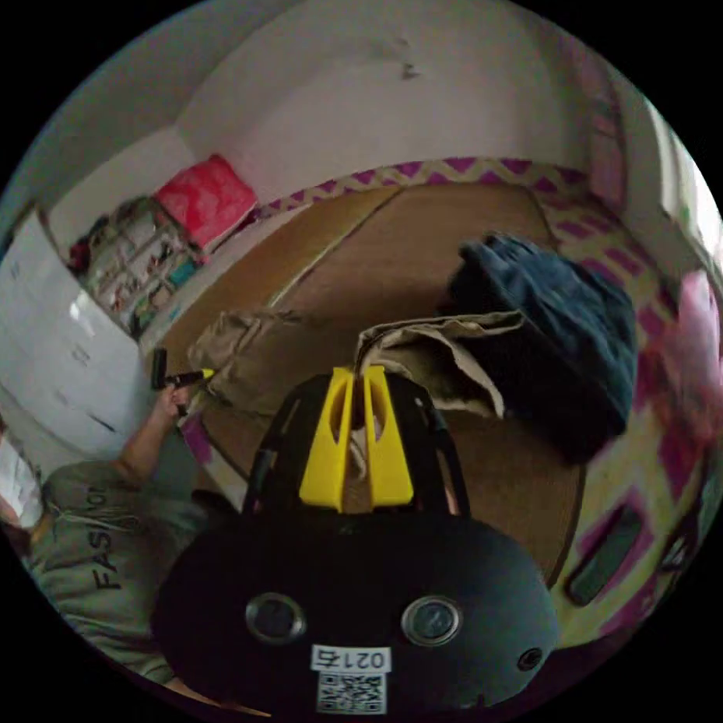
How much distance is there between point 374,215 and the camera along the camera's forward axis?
1.308 m

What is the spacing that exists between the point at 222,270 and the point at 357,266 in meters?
1.584

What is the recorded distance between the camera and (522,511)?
29.7 cm

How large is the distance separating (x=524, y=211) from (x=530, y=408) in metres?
1.265

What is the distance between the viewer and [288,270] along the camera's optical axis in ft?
3.724

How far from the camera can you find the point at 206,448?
22.78 inches

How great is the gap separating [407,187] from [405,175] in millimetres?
223

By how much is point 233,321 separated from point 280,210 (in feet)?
8.980

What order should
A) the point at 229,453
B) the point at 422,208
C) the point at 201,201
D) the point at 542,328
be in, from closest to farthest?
1. the point at 542,328
2. the point at 229,453
3. the point at 422,208
4. the point at 201,201

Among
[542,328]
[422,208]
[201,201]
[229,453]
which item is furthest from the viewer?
[201,201]

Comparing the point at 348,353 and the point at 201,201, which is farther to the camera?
the point at 201,201

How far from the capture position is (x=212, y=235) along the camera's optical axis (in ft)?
7.797

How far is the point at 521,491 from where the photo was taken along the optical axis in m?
0.322

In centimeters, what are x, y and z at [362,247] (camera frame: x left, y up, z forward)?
(-0.8, 57.9, 103.8)

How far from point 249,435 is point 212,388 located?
0.919 ft

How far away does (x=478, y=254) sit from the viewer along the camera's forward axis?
33.9 cm

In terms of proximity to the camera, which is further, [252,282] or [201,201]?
[201,201]

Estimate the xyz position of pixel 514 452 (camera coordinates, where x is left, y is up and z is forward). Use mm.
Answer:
(-317, -185, 372)

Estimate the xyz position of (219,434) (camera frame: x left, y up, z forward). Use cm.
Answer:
(45.6, -23.3, 59.6)

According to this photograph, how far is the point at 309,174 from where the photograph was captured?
2063mm

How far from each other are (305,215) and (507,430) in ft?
7.690

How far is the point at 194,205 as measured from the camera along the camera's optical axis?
2.052 metres

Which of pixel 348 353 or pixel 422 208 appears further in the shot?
pixel 422 208
